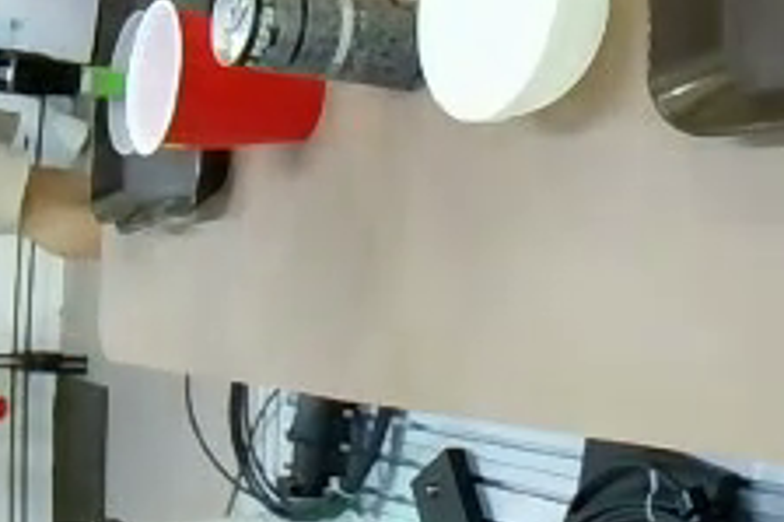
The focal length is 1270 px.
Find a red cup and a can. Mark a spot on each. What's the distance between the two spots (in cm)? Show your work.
Red cup: at (190, 99), depth ≈ 74.4 cm
Can: at (274, 22), depth ≈ 63.0 cm
Difference in the image plane ≈ 8.1 cm
Depth difference = 74.4 - 63.0 = 11.4 cm
Total distance = √(difference in the image plane² + depth difference²) = √(8.1² + 11.4²) = 14.0 cm
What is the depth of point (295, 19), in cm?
63.8
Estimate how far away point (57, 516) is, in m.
4.06
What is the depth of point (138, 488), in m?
3.89
